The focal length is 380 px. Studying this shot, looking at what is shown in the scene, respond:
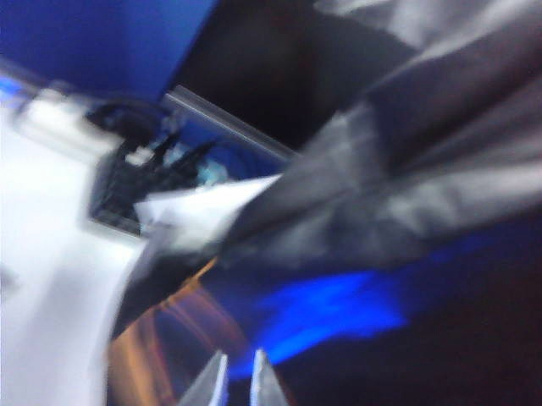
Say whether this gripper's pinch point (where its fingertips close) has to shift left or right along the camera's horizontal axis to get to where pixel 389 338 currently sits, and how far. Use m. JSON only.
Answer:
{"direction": "right", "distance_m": 0.039}

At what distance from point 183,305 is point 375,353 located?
0.229 feet

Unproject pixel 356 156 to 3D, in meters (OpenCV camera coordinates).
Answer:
(0.025, -0.015, 0.122)

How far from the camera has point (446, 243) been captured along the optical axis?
94mm

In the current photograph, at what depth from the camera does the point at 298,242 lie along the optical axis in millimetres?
115

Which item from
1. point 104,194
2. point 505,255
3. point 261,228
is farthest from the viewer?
point 104,194

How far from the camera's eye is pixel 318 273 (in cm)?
11.0

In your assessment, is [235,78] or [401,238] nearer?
[401,238]

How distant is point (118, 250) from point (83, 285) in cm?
5.9

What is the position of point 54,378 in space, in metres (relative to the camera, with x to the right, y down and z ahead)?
(-0.141, 0.110, 0.243)

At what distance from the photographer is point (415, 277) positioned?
0.320 feet

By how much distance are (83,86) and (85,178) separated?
0.21m

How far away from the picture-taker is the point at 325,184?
0.401 ft

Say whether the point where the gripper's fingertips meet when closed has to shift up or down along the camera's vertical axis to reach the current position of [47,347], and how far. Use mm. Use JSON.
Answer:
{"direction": "down", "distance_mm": 57}

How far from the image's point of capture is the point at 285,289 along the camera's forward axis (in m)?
0.12

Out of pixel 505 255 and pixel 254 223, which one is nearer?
pixel 505 255

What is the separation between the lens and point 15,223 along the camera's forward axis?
320mm

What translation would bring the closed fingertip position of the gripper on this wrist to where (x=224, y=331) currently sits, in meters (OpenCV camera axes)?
(-0.009, 0.006, 0.037)

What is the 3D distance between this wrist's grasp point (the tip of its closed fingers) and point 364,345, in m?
0.04

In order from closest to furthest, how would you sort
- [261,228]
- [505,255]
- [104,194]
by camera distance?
[505,255] < [261,228] < [104,194]

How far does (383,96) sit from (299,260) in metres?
0.06

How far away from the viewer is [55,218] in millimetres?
353

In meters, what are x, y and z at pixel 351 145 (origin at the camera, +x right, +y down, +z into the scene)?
(0.023, -0.019, 0.123)

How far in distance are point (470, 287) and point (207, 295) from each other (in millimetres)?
82

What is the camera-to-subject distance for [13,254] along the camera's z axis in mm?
297

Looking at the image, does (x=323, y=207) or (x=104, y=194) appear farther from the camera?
(x=104, y=194)

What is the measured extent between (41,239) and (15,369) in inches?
4.76
